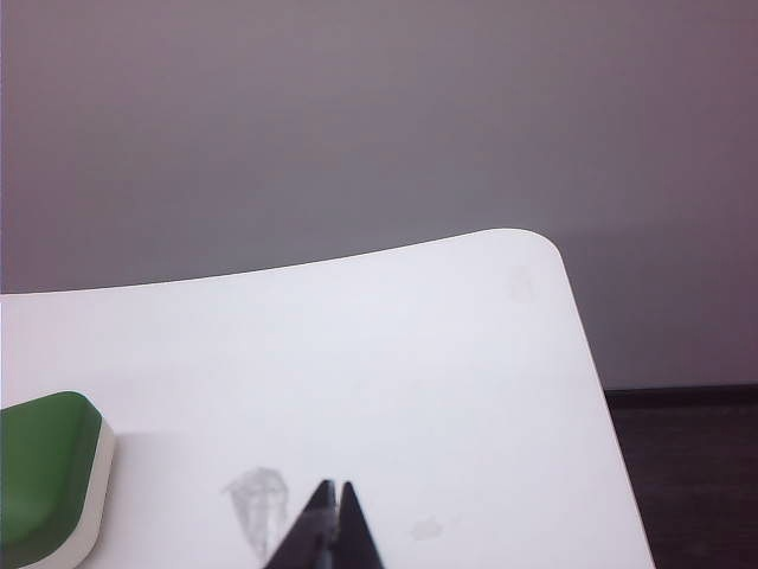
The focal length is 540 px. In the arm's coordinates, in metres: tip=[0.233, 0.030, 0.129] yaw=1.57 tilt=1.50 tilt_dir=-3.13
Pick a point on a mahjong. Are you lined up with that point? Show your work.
Mahjong: at (50, 475)
Where the gripper would land if lowered vertically: below the image
Error right in the image ≈ -0.198 m
Error up in the image ≈ 0.114 m
Image right, in the arm's axes = (cos(yaw), sin(yaw)) = (cos(1.57), sin(1.57)) = (0.001, 1.000)
Image up, in the arm's axes = (-sin(yaw), cos(yaw)) = (-1.000, 0.001)
Move = error right * image right + error up * image up = -0.198 * (0.001, 1.000) + 0.114 * (-1.000, 0.001) = (-0.114, -0.198) m
New position = tip + move = (0.233, 0.030) + (-0.114, -0.198) = (0.119, -0.168) m
Length of the move = sqrt((-0.114)^2 + (-0.198)^2) = 0.228 m
Lined up (within 0.02 m)? 0.228 >= 0.02, so no
